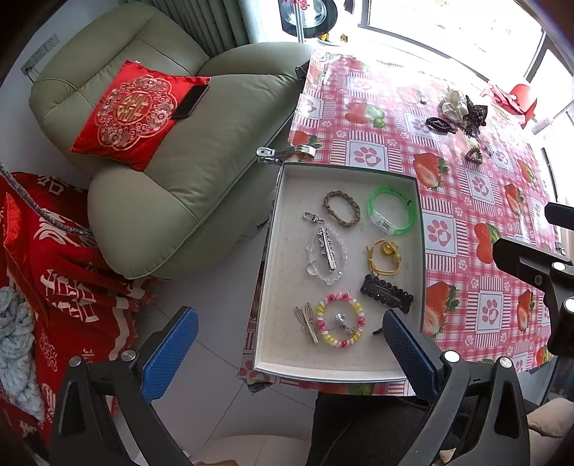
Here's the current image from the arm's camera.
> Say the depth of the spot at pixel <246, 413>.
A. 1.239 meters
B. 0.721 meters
B
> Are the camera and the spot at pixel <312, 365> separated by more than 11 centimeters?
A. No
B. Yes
B
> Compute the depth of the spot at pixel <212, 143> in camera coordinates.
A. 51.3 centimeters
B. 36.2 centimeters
A
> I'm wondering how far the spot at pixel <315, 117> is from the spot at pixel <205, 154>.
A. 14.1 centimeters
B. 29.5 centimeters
B
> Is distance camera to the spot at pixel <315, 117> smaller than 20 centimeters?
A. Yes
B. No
B
